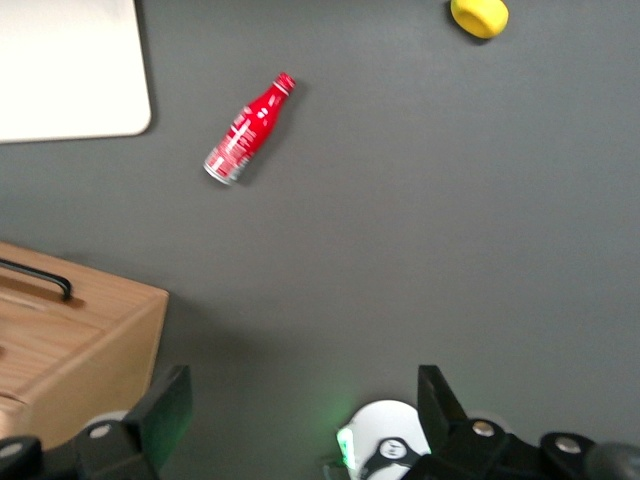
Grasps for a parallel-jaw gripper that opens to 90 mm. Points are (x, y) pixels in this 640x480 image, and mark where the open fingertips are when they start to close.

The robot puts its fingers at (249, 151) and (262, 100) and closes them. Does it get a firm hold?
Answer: No

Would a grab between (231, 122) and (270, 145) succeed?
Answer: Yes

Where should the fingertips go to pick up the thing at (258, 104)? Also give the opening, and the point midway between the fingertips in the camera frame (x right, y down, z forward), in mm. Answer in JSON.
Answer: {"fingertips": [[235, 113], [272, 143]], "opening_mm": 72, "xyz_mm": [-110, -175, 601]}

